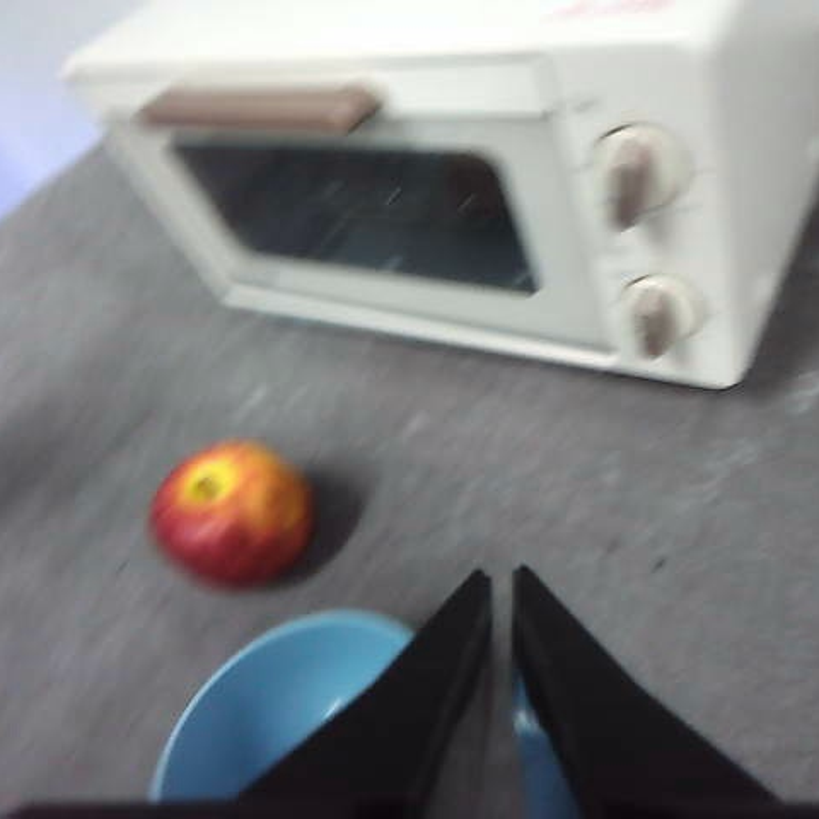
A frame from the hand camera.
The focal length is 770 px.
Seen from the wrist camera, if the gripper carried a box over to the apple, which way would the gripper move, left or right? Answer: left
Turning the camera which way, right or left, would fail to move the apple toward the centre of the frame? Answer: right
